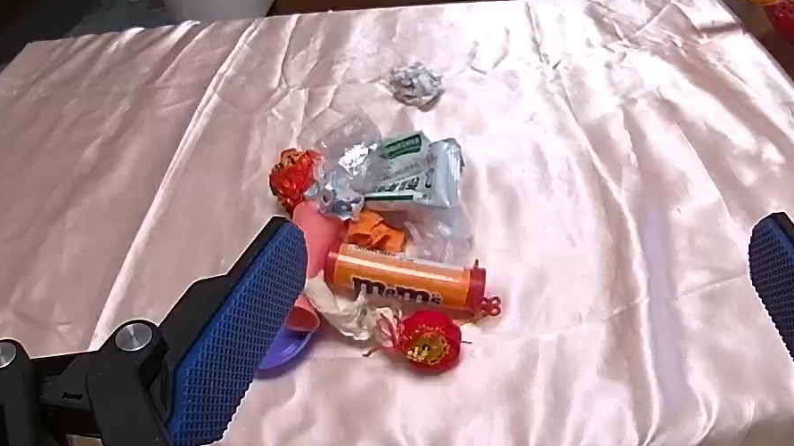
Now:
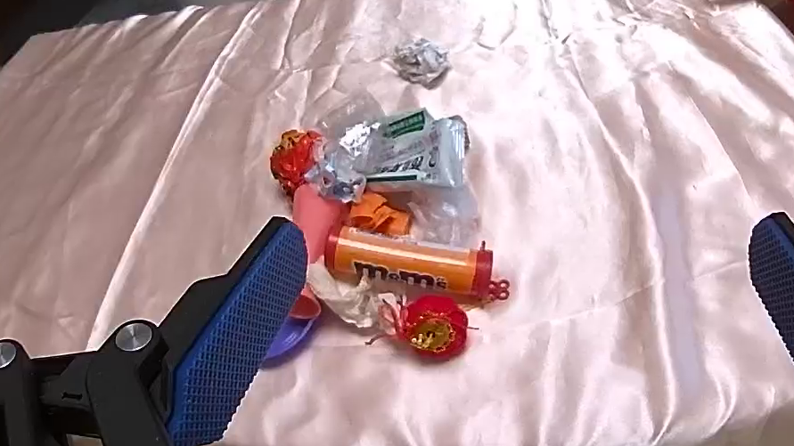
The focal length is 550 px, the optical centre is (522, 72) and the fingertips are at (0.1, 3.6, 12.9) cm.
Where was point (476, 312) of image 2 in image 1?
[469, 327]
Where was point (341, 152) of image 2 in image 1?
[340, 172]
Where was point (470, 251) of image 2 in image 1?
[464, 269]
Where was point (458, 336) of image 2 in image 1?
[452, 349]
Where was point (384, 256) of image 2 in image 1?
[381, 272]
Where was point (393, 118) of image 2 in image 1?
[390, 140]
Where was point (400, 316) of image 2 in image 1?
[397, 329]
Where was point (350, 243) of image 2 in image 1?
[349, 259]
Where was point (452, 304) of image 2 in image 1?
[446, 318]
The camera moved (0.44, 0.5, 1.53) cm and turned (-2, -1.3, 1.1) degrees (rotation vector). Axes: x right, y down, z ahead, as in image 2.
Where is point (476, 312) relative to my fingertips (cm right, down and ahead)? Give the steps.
Match in image 1: (469, 327)
Lens distortion: too large to triangulate
Estimated depth: about 30.2 cm
Right of the camera: about -2.7 cm
Down from the camera: about 14.2 cm
Offset = (right, down, depth) - fingertips = (-2.7, 14.2, 30.2) - (0.1, 3.6, 12.9) = (-2.8, 10.6, 17.3) cm
Would the fingertips close on that exact spot? no
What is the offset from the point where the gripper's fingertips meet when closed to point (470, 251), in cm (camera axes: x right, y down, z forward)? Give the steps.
Match in image 1: (464, 269)
Lens distortion: too large to triangulate
Estimated depth: about 30.8 cm
Right of the camera: about -3.0 cm
Down from the camera: about 10.5 cm
Offset = (right, down, depth) - fingertips = (-3.0, 10.5, 30.8) - (0.1, 3.6, 12.9) = (-3.1, 6.9, 17.9) cm
Would the fingertips close on that exact spot? no
